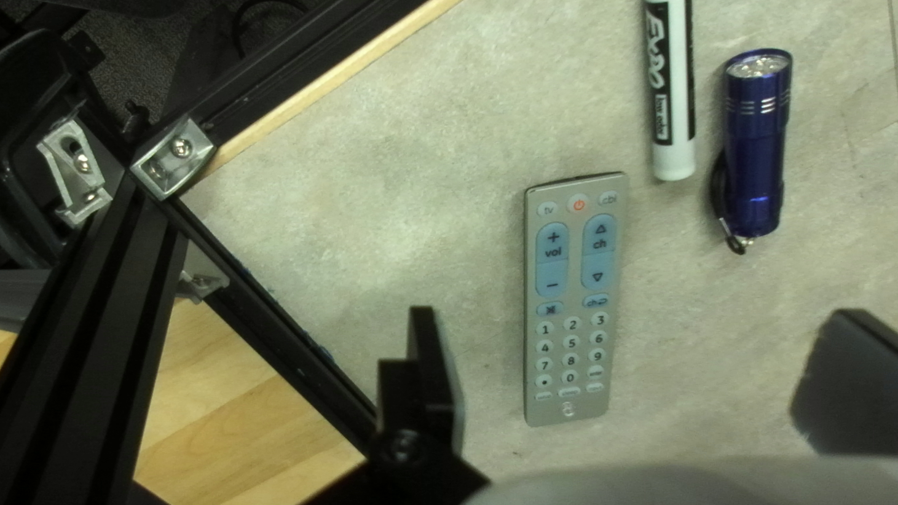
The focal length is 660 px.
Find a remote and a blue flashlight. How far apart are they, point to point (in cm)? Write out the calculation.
Remote: pixel (575, 207), depth ~ 30.7 cm
Blue flashlight: pixel (759, 69), depth ~ 27.9 cm
Gap in the image plane ~ 8.8 cm
Depth gap = 30.7 - 27.9 = 2.8 cm
Distance = sqrt(gap in the image plane**2 + depth gap**2) = sqrt(8.8**2 + 2.8**2) = 9.2 cm
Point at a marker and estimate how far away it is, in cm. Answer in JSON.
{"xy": [669, 163], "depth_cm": 30.2}
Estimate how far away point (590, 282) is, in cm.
33.0
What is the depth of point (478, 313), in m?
0.364
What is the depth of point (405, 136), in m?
0.298
